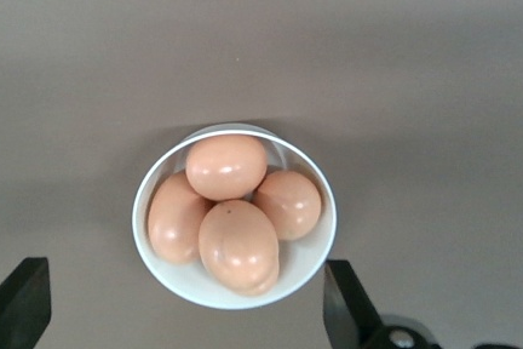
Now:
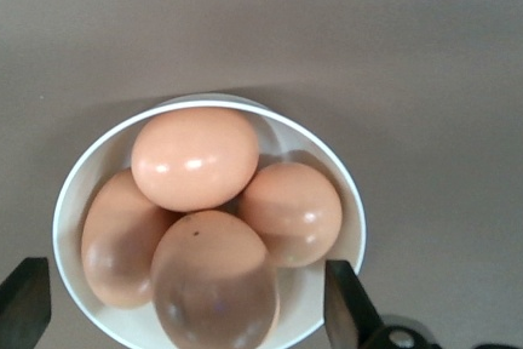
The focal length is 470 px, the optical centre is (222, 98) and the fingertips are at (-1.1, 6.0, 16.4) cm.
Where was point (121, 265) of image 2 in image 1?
[177, 234]
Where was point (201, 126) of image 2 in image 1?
[231, 146]
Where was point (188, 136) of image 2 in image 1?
[222, 152]
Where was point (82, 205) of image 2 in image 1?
[149, 195]
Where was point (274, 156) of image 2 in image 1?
[277, 166]
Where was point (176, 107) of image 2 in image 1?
[216, 134]
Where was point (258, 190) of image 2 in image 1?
[266, 188]
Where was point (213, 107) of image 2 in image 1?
[239, 134]
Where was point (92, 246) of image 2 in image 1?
[157, 222]
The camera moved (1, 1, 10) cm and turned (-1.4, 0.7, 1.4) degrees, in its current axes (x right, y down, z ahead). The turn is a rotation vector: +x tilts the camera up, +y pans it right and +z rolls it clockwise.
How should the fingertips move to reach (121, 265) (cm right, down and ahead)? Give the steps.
Same point in image 1: (177, 234)
Lens distortion: small
Corrected for the turn = (177, 234) rotated by (1.4, -0.7, -1.4) degrees = (175, 223)
Shift in x = 175 - 121 = 54 px
Pixels from centre = 175 - 222 = -47 px
Depth = (focal length · move right - pixels from centre · move ahead) / shift = (470 · 1 - (-47) · 10) / 54 = (470 - (-470)) / 54 = 940 / 54 = 17.4 cm
Right of the camera = (x - centre x) · depth / focal length = (121 - 222) · 17.4 / 470 = -3.7 cm
Down from the camera = (y - centre y) · depth / focal length = (265 - 98) · 17.4 / 470 = 6.2 cm
From the fingertips = (right, down, depth) - fingertips = (-3.7, 6.2, 17.4) - (-1.1, 6.0, 16.4) = (-2.6, 0.2, 1.0) cm
Between the fingers? maybe
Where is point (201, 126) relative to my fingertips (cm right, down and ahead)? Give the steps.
Same point in image 1: (231, 146)
Lens distortion: small
Corrected for the turn = (231, 146) rotated by (1.4, -0.7, -1.4) degrees = (226, 134)
Shift in x = 226 - 201 = 25 px
Pixels from centre = 226 - 222 = 4 px
Depth = (focal length · move right - pixels from centre · move ahead) / shift = (470 · 1 - 4 · 10) / 25 = (470 - 40) / 25 = 430 / 25 = 17.2 cm
Right of the camera = (x - centre x) · depth / focal length = (201 - 222) · 17.2 / 470 = -0.8 cm
Down from the camera = (y - centre y) · depth / focal length = (126 - 98) · 17.2 / 470 = 1.0 cm
From the fingertips = (right, down, depth) - fingertips = (-0.8, 1.0, 17.2) - (-1.1, 6.0, 16.4) = (0.3, -5.0, 0.8) cm
Between the fingers? no
